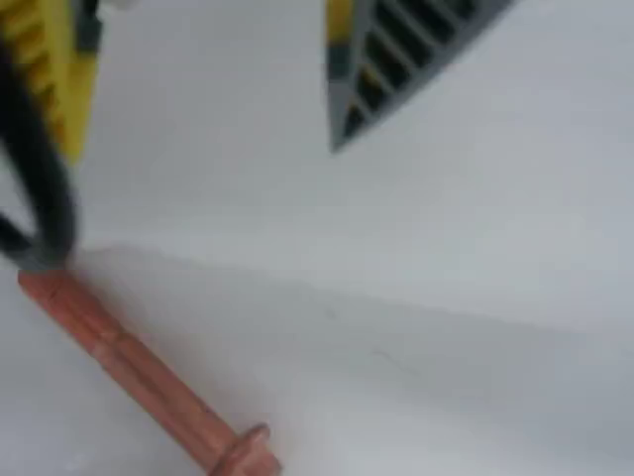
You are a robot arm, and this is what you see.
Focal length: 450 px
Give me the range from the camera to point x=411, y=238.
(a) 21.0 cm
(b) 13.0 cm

(a)

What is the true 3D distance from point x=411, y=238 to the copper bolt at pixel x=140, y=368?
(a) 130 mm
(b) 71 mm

(a)

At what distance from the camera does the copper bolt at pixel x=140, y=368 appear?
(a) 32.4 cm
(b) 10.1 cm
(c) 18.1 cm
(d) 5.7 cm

(c)

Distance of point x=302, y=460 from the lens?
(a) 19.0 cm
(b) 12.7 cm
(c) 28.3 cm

(a)

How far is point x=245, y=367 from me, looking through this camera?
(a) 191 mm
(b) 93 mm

(a)

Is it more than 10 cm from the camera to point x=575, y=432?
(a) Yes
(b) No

(a)

